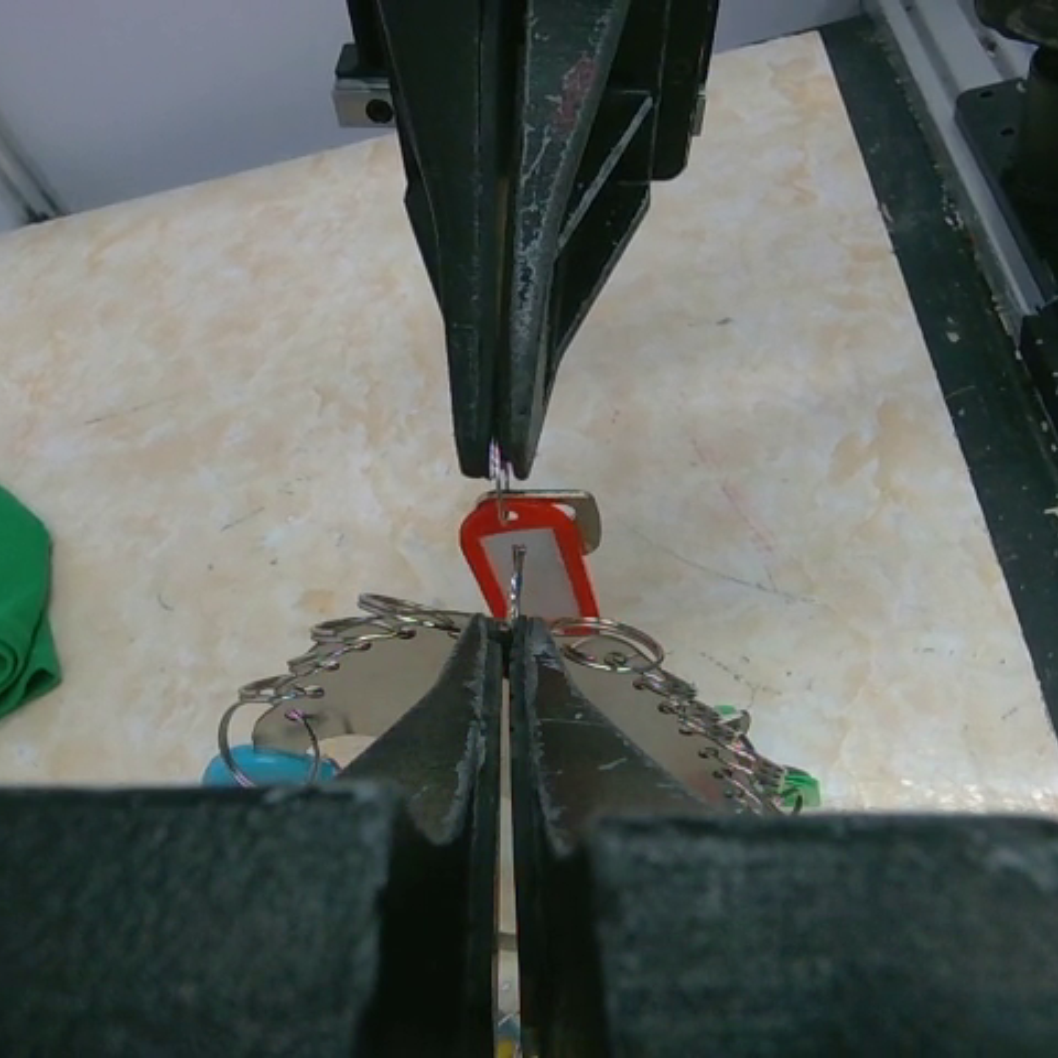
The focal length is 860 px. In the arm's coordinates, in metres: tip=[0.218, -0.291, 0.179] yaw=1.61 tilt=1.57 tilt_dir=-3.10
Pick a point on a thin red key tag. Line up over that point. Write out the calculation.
Thin red key tag: at (554, 527)
Spot straight below the gripper: (689, 912)
Error right in the image ≈ 0.010 m, after correcting for the viewing angle (in raw pixels, the point is left of the landing spot)
Error up in the image ≈ 0.019 m
Image right, in the arm's axes = (cos(yaw), sin(yaw)) = (cos(1.61), sin(1.61)) = (-0.039, 0.999)
Image up, in the arm's axes = (-sin(yaw), cos(yaw)) = (-0.999, -0.039)
Move = error right × image right + error up × image up = 0.010 × (-0.039, 0.999) + 0.019 × (-0.999, -0.039) = (-0.019, 0.009) m
Target = tip + move = (0.218, -0.291) + (-0.019, 0.009) = (0.199, -0.282) m
Distance to move = √((-0.019)² + 0.009²) = 0.021 m
Lined up before the move (within 0.02 m)? 0.021 ≥ 0.02, so no
